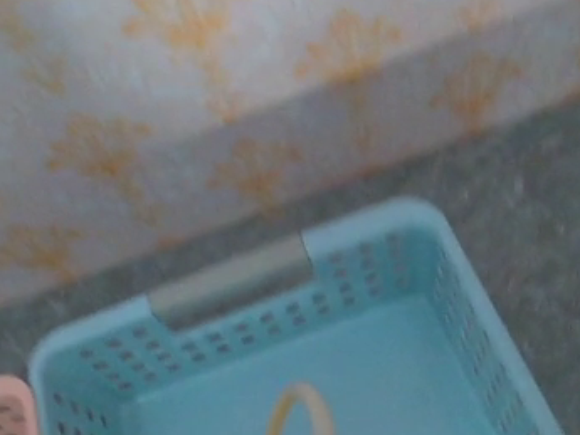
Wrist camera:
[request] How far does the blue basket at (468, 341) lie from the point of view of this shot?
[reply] It's 12.6 inches away.
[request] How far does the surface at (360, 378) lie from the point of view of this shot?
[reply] It's 14.0 inches away.
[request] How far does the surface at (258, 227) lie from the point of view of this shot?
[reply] It's 17.0 inches away.
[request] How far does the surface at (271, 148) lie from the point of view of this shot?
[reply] It's 15.5 inches away.
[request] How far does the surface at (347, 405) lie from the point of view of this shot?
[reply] It's 13.8 inches away.
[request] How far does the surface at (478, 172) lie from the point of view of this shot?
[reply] It's 16.3 inches away.
